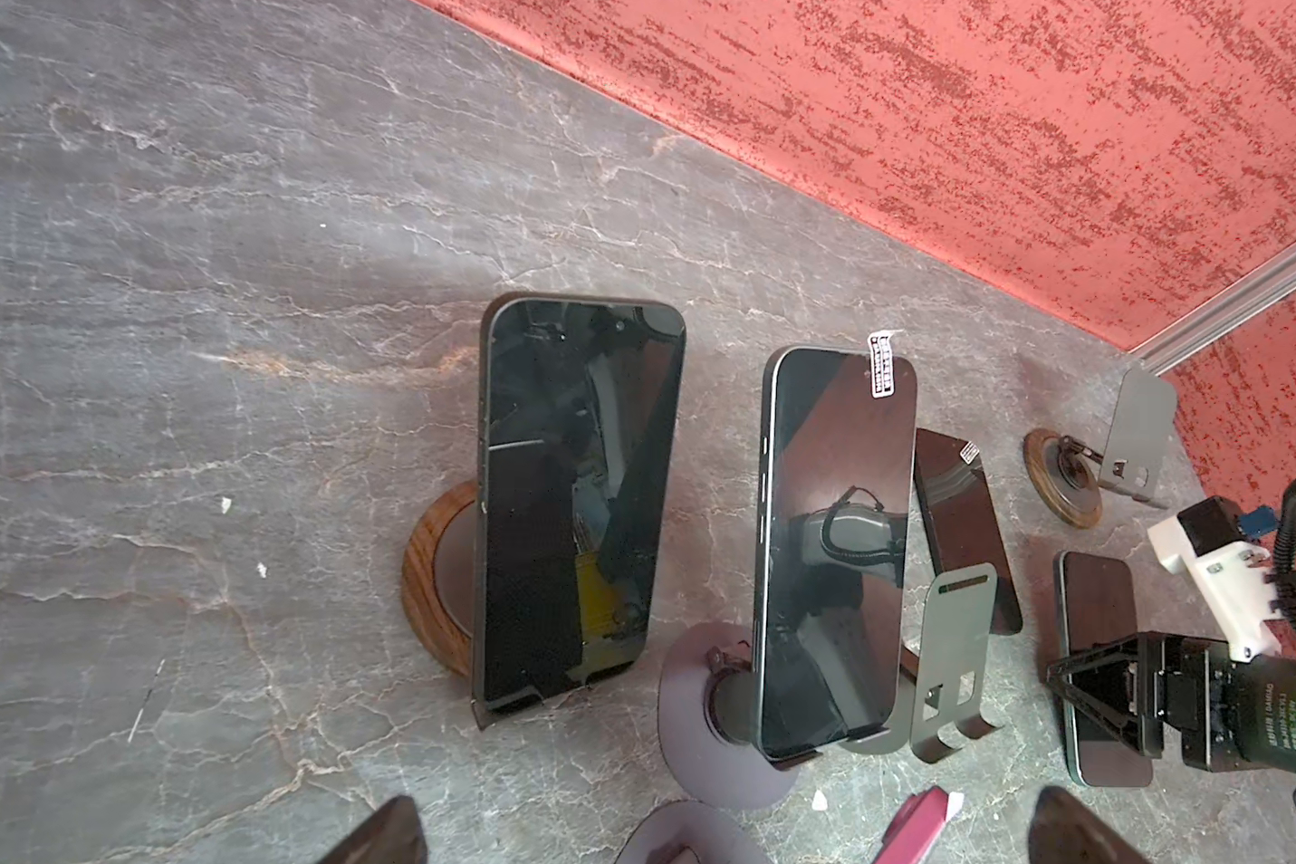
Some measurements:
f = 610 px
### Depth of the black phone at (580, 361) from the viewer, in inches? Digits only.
7.8

